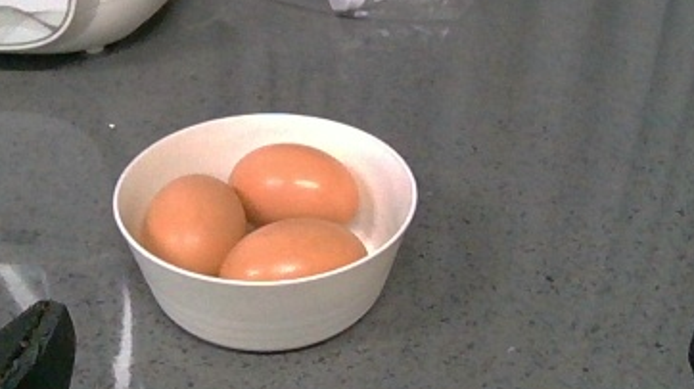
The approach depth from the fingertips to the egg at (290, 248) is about 15 cm.
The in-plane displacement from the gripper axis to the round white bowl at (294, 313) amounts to 1 cm left and 12 cm down.
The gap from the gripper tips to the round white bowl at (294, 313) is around 17 cm.
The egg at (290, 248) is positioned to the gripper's left.
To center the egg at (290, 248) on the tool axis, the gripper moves 1 cm left and 10 cm down.
